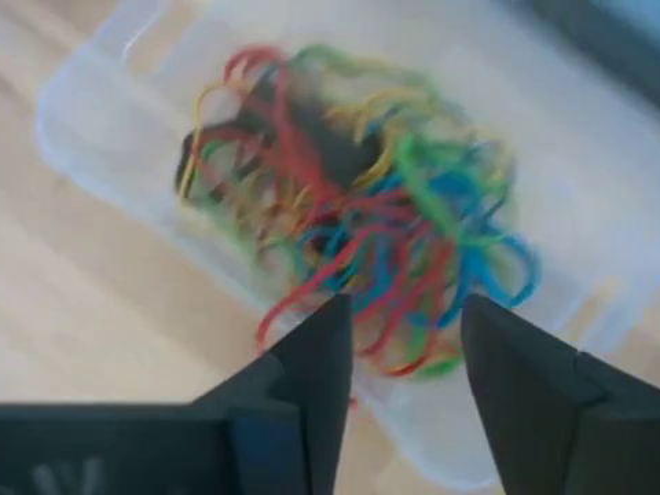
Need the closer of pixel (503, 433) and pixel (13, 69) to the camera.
Pixel (503, 433).
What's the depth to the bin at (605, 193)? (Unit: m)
About 0.222m.
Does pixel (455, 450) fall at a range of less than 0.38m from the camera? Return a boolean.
True
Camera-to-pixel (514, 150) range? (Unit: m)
About 0.225m.
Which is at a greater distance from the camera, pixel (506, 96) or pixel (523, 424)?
Pixel (506, 96).
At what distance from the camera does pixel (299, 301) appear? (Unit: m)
About 0.210m.
